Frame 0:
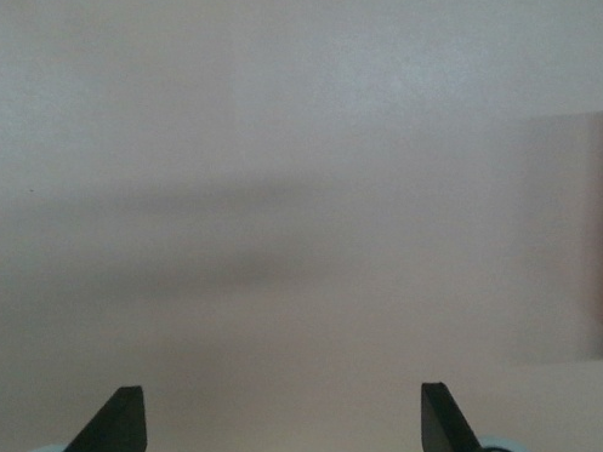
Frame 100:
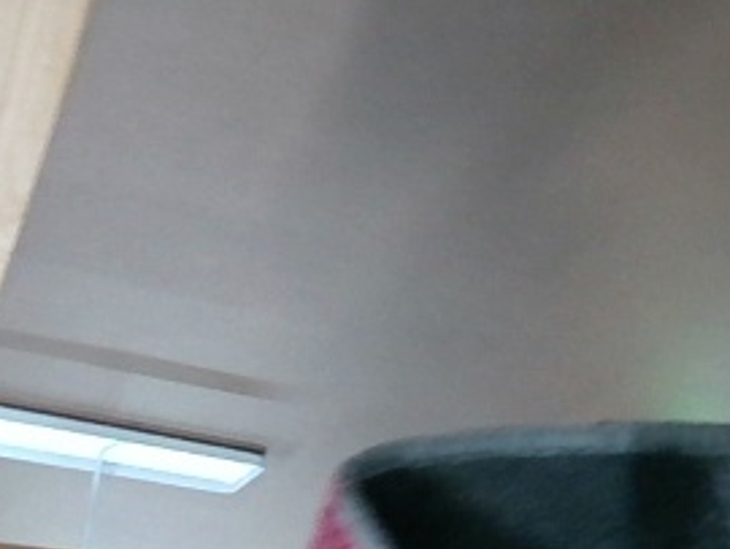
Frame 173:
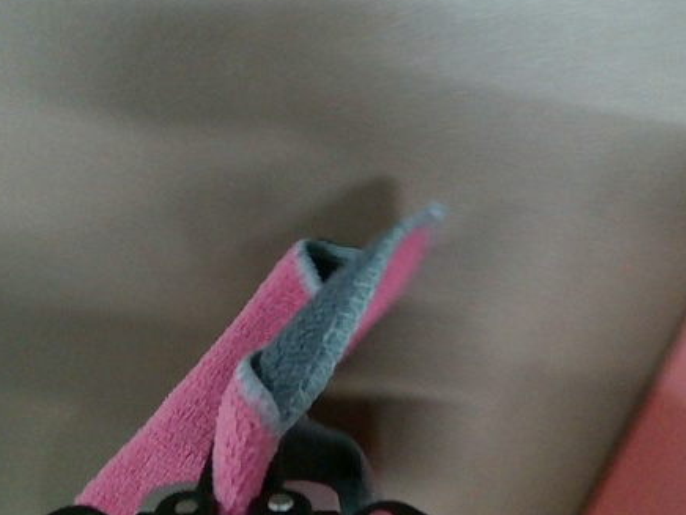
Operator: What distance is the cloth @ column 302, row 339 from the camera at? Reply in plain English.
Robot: From the viewpoint of this photo, the cloth @ column 302, row 339 is 5.9 in away.
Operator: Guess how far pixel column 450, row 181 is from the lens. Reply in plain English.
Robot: Relative to the camera, pixel column 450, row 181 sits at a depth of 6.7 in.
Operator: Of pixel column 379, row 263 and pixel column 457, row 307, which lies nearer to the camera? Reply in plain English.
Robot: Between pixel column 379, row 263 and pixel column 457, row 307, the one more in the foreground is pixel column 379, row 263.
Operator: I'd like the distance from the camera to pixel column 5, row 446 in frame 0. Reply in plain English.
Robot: Pixel column 5, row 446 in frame 0 is at a depth of 27.5 in.
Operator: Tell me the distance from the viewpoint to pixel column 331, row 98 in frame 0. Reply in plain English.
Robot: Pixel column 331, row 98 in frame 0 has a depth from the camera of 22.4 in.
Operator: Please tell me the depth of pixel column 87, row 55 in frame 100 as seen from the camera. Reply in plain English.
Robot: Pixel column 87, row 55 in frame 100 sits 15.7 in from the camera.
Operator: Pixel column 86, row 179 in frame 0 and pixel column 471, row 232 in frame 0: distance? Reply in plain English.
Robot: The distance from pixel column 86, row 179 in frame 0 to pixel column 471, row 232 in frame 0 is 19.6 in.
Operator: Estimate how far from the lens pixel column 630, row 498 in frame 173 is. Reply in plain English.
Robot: The distance between the camera and pixel column 630, row 498 in frame 173 comes out to 7.5 in.
